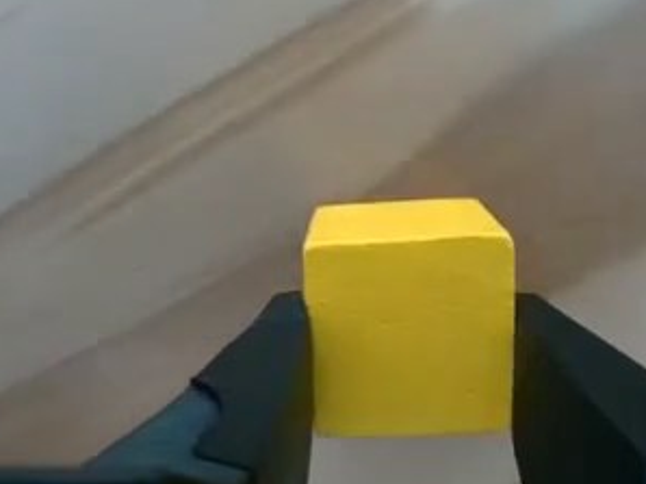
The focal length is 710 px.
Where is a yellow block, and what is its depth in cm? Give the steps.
Pixel: (406, 259)
Edge pixels: (311, 317), (512, 317)
Apparent size = 512 - 311 = 201 px
Actual size ~ 2.8 cm
Distance from the camera = focal length * actual size / apparent size = 710 * 2.8 / 201 = 9.9 cm
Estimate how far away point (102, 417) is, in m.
0.14
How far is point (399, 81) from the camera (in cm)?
12.8
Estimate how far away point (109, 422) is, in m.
0.14
